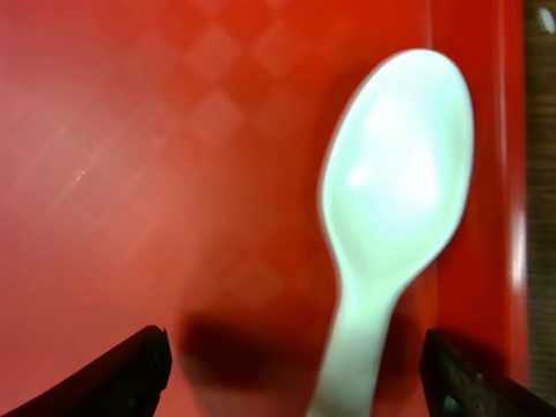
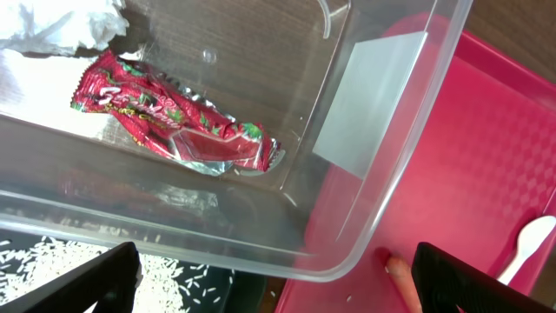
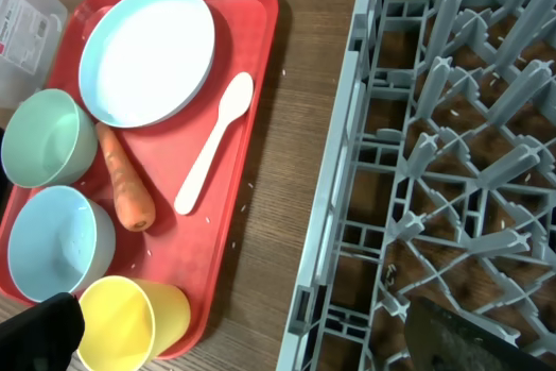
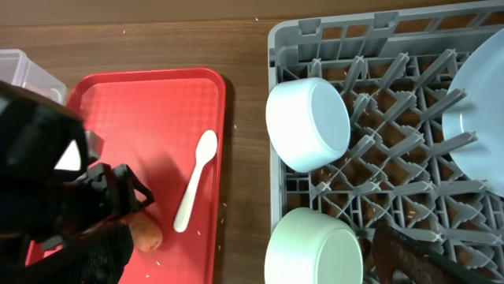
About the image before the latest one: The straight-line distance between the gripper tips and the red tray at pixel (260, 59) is 313 mm.
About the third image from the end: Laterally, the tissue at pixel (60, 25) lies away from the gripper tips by 112 mm left.
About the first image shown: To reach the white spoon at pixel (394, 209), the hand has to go right.
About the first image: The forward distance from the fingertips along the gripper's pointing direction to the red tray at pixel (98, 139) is 30 mm.
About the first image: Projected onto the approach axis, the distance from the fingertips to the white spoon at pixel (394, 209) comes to 11 mm.
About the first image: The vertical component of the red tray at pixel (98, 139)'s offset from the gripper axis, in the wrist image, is 45 mm up.
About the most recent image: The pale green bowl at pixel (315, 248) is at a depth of 234 mm.
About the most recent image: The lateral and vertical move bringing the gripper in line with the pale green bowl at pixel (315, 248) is 60 mm right and 116 mm down.
